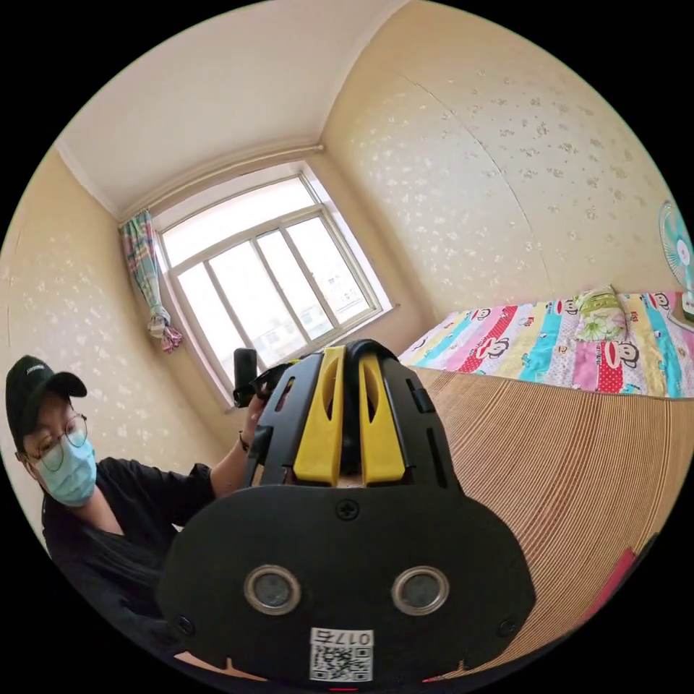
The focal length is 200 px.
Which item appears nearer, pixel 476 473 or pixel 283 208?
pixel 476 473

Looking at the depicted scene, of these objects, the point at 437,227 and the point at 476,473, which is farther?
the point at 437,227

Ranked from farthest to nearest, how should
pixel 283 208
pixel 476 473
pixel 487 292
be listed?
pixel 283 208
pixel 487 292
pixel 476 473

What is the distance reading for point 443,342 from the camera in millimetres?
1382

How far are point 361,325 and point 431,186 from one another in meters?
1.409

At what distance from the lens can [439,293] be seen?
180.1cm

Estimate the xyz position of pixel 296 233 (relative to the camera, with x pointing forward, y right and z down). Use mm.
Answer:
(1940, -543, -1282)

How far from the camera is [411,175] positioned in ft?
4.169

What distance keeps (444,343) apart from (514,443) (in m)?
0.968

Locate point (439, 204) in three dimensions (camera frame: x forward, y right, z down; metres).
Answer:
(1.257, 0.744, -1.177)

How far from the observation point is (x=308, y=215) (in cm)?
195.7

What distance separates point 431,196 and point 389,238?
70.6cm

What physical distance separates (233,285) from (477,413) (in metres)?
2.134

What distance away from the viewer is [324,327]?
2.042 meters

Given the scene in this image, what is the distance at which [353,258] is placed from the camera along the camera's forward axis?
211.2cm

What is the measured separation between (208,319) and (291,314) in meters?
0.827

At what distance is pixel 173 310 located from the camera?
4.525ft

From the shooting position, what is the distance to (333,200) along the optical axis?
1.841m

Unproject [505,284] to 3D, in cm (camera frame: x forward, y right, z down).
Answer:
(117.2, 117.7, -49.9)

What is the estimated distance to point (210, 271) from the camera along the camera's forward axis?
1636mm

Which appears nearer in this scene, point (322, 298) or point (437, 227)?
point (437, 227)

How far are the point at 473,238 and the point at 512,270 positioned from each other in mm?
383

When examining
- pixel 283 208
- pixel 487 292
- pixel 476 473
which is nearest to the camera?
pixel 476 473
